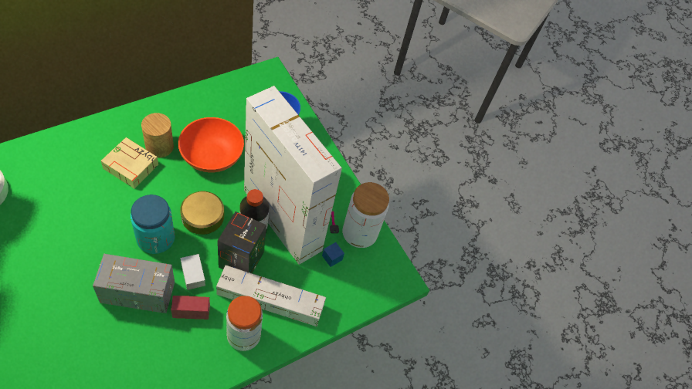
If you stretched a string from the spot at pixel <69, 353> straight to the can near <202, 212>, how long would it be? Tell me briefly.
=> Estimated: 0.35 m.
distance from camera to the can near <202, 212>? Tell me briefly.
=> About 1.34 m from the camera.
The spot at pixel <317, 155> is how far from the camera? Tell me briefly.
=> About 1.13 m.
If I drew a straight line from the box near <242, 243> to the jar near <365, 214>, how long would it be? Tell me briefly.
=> About 0.24 m apart.
